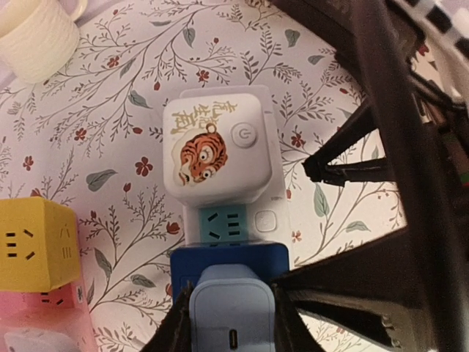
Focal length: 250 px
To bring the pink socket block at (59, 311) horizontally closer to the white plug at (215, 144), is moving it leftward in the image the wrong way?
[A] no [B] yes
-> B
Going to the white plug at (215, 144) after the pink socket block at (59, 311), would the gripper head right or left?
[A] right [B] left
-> A
